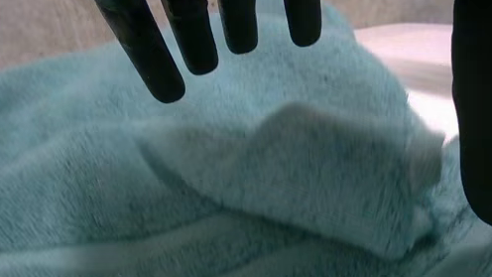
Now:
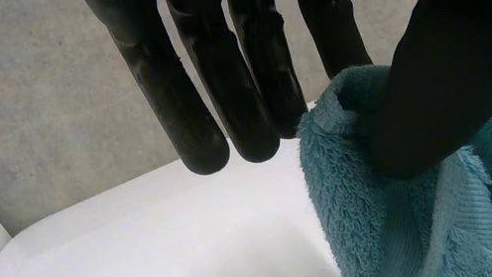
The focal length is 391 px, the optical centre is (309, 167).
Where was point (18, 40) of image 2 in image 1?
out of view
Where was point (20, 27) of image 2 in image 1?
out of view
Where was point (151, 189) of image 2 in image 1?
out of view
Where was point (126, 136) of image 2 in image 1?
out of view
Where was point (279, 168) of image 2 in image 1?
out of view
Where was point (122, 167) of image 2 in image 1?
out of view
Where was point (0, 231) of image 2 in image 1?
out of view
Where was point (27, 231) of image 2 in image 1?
out of view
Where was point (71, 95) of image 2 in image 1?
out of view
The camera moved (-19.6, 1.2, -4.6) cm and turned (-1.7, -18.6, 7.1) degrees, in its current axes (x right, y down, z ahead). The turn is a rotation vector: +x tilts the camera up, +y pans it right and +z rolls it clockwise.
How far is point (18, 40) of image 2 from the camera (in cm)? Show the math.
Match in image 1: out of view, so can't triangulate
Depth ≈ 52.5 cm
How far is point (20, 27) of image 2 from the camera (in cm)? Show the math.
Match in image 1: out of view, so can't triangulate
Depth ≈ 52.1 cm
